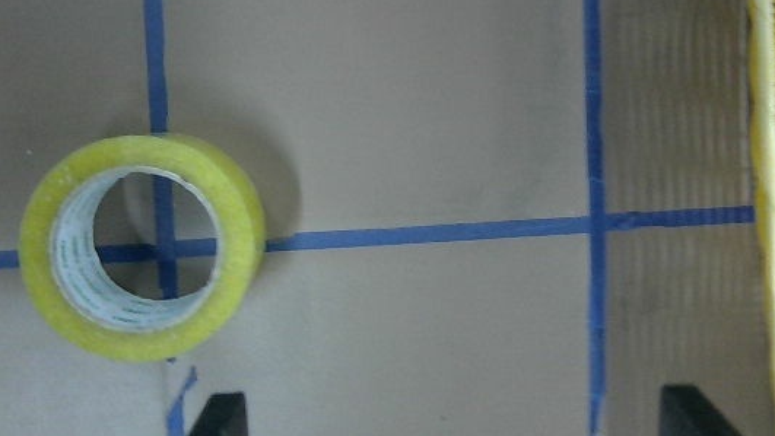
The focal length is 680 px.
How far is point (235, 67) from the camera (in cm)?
37.2
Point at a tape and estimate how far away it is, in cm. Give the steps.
Pixel: (121, 325)
Endpoints: (141, 136), (141, 359)
Span in pixels = 359 − 136 = 223 px
Real span ≈ 10.9 cm
Depth = focal length × real span ÷ span in pixels = 680 × 10.9 ÷ 223 = 33.2 cm
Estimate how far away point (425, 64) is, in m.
0.378
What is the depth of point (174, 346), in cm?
33.3
